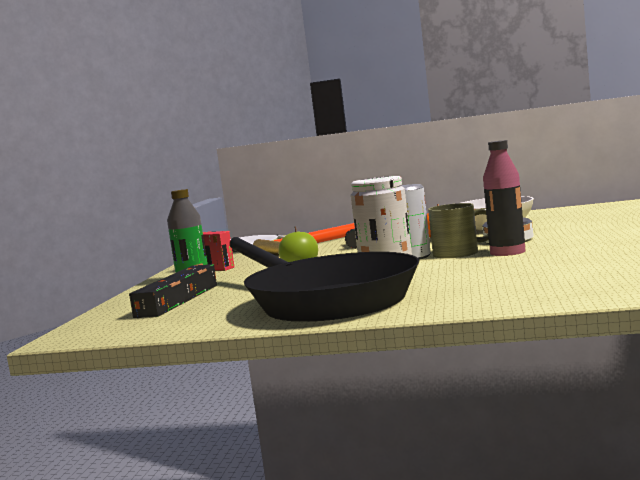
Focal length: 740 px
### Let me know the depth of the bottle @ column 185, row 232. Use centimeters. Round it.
roughly 129 cm

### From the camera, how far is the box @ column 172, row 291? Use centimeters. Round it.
roughly 110 cm

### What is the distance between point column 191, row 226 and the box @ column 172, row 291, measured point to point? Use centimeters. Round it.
roughly 22 cm

